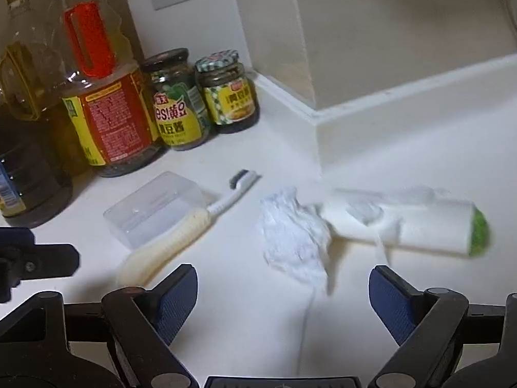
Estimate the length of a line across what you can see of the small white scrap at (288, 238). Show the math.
Physical size ≈ 4.6 cm
Opposite edges: (264, 238), (330, 239)
Apparent size = sqrt((330 - 264)^2 + (239 - 238)^2) = 66 px
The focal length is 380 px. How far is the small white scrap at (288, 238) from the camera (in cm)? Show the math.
Depth = focal length * physical size / apparent size = 380 * 4.6 / 66 = 26.5 cm
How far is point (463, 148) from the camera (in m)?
0.360
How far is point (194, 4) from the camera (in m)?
0.479
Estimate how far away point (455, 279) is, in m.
0.229
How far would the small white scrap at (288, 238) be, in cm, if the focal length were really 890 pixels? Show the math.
Depth = focal length * physical size / apparent size = 890 * 4.6 / 66 = 62.0 cm
